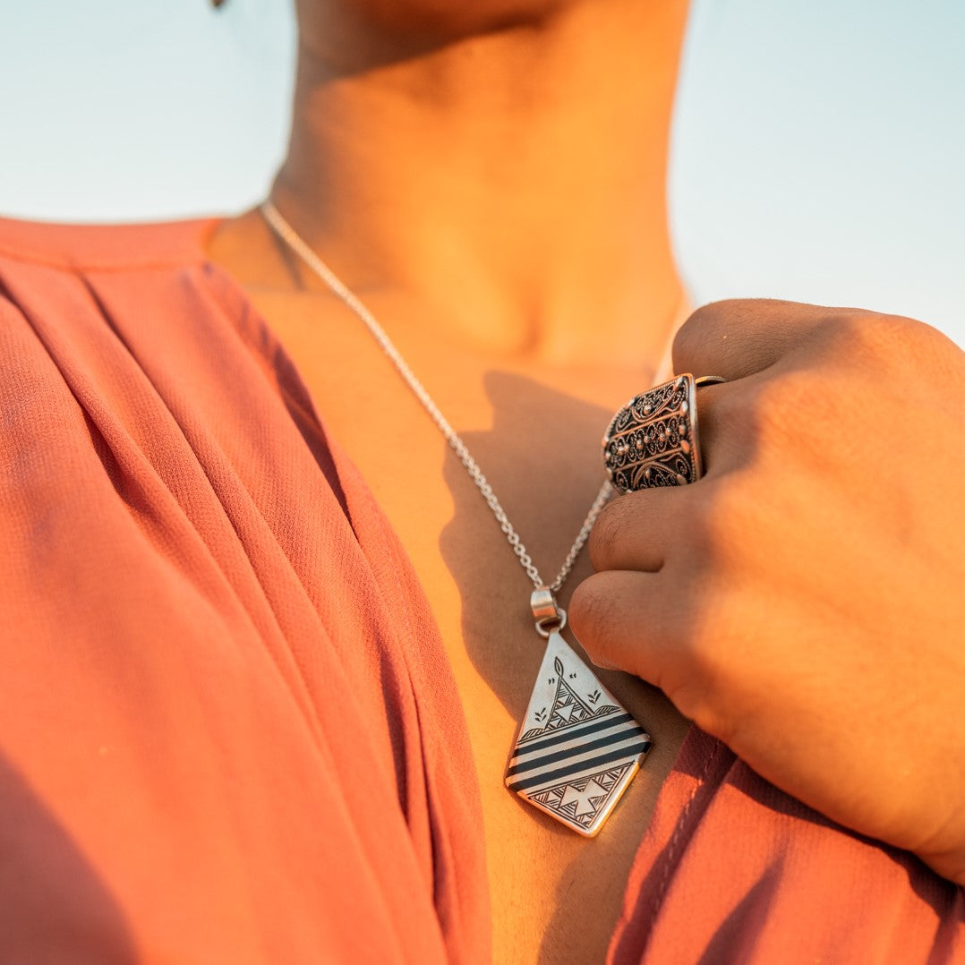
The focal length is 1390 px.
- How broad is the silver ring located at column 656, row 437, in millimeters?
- Somewhere near 21 mm.
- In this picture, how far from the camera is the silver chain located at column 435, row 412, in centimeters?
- It's roughly 36.0 cm from the lens.
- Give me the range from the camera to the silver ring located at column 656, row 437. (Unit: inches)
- Around 11.4 in.
